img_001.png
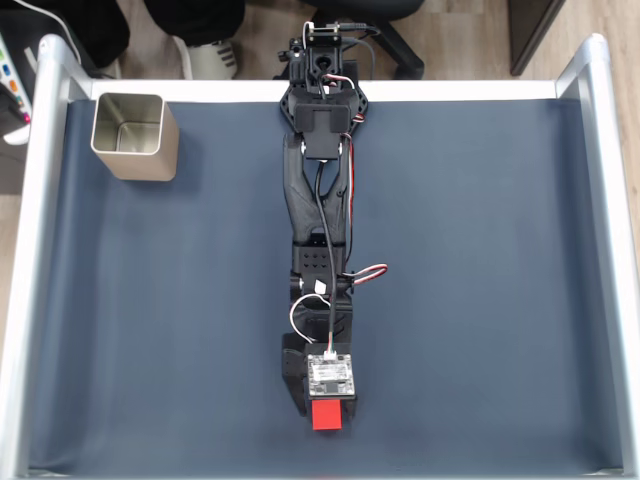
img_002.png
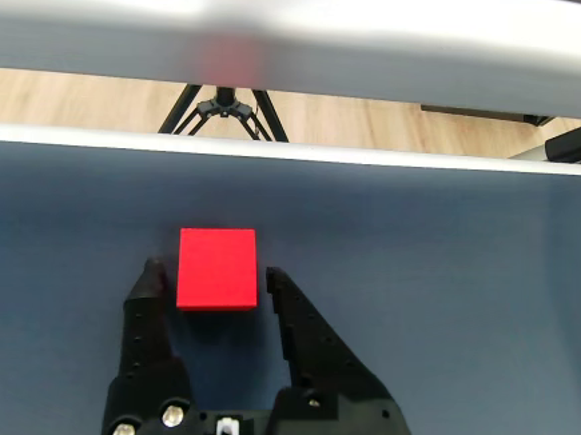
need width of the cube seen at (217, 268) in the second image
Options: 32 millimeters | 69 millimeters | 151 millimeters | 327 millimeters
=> 32 millimeters
